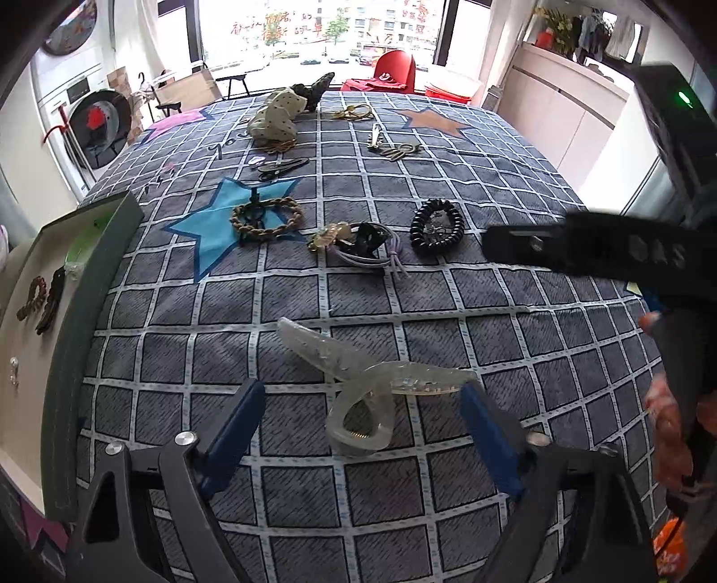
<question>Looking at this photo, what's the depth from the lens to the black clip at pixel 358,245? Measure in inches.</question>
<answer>7.1in</answer>
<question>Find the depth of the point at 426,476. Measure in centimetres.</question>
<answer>12.1cm</answer>
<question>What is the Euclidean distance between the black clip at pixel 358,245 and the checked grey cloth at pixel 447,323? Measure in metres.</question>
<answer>0.077m</answer>
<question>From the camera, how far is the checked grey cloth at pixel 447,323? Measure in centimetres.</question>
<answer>16.9cm</answer>
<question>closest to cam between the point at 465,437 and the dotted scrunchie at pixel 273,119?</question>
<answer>the point at 465,437</answer>
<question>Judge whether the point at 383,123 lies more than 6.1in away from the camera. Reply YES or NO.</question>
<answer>YES</answer>
